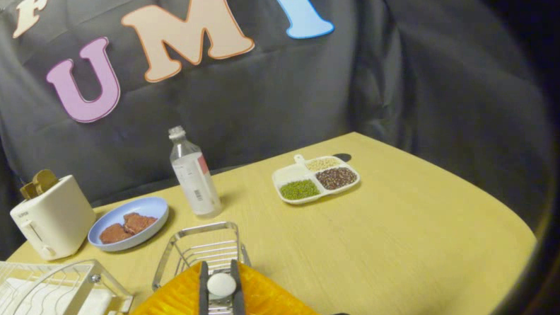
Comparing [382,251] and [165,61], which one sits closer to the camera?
[382,251]

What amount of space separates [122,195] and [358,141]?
2.693 feet

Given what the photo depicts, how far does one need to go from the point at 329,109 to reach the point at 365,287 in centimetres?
62.4

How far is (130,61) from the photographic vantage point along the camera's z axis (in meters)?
0.576

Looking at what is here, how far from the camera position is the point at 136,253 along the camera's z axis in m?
0.321

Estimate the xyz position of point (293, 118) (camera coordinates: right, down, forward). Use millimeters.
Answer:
(48, -141, 731)

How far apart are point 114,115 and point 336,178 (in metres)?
0.697

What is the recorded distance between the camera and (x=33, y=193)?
0.301m

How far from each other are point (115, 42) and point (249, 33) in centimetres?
45.1

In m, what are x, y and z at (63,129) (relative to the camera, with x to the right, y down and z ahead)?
(-0.756, -0.138, 0.559)

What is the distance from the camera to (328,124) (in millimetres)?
744

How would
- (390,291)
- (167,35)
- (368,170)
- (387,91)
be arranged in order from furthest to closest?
(387,91) → (167,35) → (368,170) → (390,291)

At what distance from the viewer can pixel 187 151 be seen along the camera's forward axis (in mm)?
382

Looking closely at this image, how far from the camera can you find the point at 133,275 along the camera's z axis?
267 millimetres

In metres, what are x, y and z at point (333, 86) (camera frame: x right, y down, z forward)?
(0.184, -0.260, 0.713)

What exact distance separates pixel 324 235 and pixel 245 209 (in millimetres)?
169

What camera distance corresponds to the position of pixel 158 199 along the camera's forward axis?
0.461m

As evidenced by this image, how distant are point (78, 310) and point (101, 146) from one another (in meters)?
0.700

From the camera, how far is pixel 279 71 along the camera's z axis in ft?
2.254

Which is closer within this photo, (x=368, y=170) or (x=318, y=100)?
(x=368, y=170)

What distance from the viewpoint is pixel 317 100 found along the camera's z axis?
721 mm

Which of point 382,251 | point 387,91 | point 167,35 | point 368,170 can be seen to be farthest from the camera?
point 387,91

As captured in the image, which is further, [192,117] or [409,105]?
[409,105]
